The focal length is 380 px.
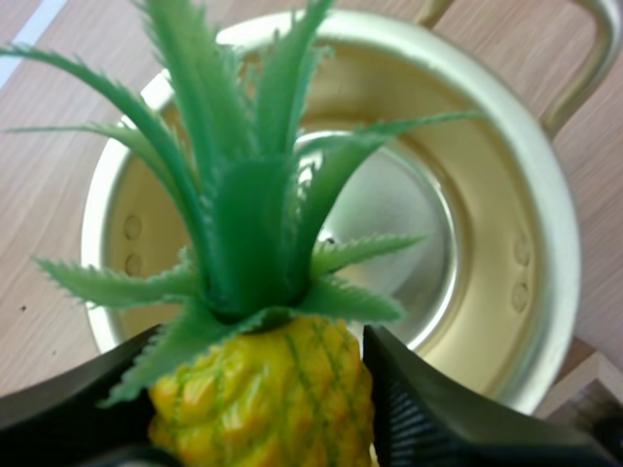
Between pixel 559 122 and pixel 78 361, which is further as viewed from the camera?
pixel 78 361

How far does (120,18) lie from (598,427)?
31.5cm

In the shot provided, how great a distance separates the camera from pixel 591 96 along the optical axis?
170 mm

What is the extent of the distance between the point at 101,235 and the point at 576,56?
217 mm

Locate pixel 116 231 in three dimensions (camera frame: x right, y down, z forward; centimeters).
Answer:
(-7.4, -0.2, 14.1)

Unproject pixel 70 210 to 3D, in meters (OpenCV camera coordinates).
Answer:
(-0.143, -0.016, 0.220)

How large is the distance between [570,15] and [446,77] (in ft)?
0.374

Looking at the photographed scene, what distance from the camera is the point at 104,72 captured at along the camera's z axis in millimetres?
211

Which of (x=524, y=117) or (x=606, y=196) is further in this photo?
(x=606, y=196)

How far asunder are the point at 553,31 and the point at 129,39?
0.716ft

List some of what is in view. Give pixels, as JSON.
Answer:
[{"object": "pineapple", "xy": [268, 390]}]

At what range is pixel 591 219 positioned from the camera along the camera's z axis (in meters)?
0.171

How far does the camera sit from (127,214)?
0.468ft

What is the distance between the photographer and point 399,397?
0.079 metres

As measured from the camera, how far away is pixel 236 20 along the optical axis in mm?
199

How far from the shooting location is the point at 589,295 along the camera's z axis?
172 millimetres

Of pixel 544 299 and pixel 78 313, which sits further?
pixel 78 313

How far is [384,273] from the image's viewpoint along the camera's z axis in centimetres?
18.7
